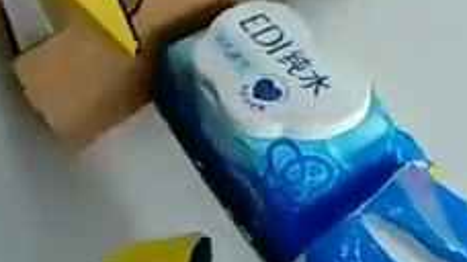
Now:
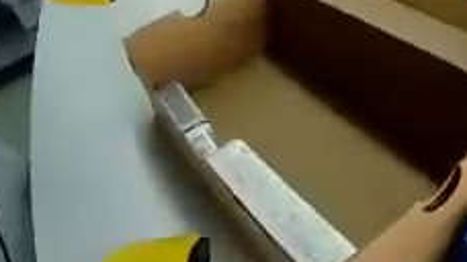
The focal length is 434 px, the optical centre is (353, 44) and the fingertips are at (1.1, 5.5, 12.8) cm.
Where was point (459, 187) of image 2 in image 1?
[147, 8]
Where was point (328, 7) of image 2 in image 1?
out of view
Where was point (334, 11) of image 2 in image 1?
out of view
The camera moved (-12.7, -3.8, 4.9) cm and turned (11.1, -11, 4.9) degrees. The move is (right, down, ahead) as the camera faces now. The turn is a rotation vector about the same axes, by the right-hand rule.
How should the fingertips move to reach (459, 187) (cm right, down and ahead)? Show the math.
In image 1: (147, 8)
Lens distortion: too large to triangulate
Depth by eye ≈ 20.4 cm
Right of the camera ≈ 5.3 cm
Down from the camera ≈ 7.2 cm
Offset = (right, down, depth) − fingertips = (5.3, 7.2, 20.4) − (1.1, 5.5, 12.8) = (4.2, 1.7, 7.6) cm
Between the fingers? no
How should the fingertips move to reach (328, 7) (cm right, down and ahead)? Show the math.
In image 1: out of view, so can't triangulate
Depth by eye ≈ 35.1 cm
Right of the camera = (x − centre x) × depth ÷ focal length = (328 − 353) × 35.1 ÷ 434 = -2.0 cm
Down from the camera = (y − centre y) × depth ÷ focal length = (7 − 44) × 35.1 ÷ 434 = -3.0 cm
Offset = (right, down, depth) − fingertips = (-2.0, -3.0, 35.1) − (1.1, 5.5, 12.8) = (-3.1, -8.5, 22.3) cm
Between the fingers? no
